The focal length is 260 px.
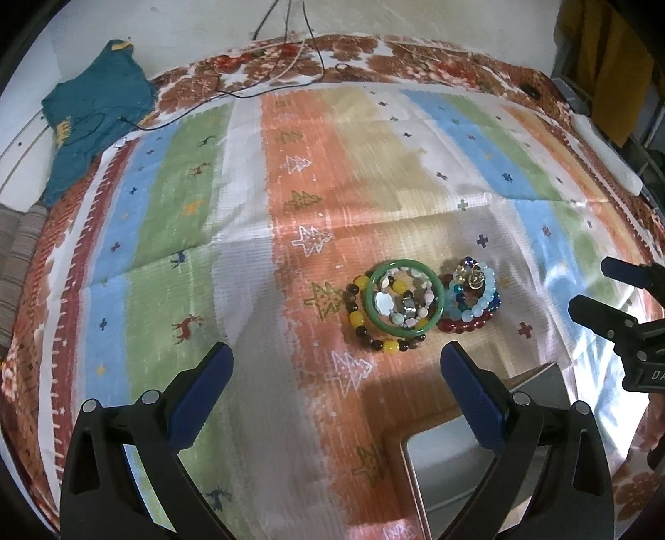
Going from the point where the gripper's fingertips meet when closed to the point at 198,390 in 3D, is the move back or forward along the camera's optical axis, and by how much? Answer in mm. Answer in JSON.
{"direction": "back", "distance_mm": 53}

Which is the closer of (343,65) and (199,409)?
(199,409)

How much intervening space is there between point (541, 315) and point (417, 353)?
159 mm

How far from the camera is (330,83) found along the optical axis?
47.1 cm

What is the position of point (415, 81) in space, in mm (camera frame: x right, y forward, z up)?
(207, 516, 513)

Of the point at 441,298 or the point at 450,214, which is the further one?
the point at 450,214

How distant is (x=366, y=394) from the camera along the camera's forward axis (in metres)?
0.190

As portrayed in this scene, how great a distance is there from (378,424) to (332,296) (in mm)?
119

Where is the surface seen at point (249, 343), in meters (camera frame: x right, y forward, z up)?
(-0.075, 0.203, -0.059)

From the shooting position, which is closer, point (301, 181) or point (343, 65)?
point (301, 181)

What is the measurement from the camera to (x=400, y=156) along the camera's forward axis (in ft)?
1.093

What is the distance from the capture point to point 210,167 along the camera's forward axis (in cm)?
31.7

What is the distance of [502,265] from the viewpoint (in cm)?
24.9

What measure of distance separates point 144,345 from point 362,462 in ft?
0.750

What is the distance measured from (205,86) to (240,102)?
8.48 inches

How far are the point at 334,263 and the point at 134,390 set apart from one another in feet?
0.801

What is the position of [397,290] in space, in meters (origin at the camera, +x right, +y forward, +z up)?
(0.057, 0.236, -0.015)

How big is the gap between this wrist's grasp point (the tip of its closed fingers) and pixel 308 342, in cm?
8.2

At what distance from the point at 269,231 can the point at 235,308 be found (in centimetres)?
9.1

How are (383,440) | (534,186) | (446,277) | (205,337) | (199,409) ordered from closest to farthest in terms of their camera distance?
(199,409) < (383,440) < (205,337) < (446,277) < (534,186)

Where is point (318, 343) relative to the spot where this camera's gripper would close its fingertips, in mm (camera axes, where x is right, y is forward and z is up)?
(-16, 76, -23)

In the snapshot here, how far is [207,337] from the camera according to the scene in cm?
20.4

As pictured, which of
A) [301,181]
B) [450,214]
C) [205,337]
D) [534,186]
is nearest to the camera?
[205,337]

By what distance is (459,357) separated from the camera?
94 millimetres

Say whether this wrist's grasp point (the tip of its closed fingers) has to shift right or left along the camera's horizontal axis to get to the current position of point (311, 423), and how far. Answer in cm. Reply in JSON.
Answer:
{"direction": "left", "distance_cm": 1.9}

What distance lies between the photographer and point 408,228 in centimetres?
27.0

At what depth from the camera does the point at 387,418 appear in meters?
0.183
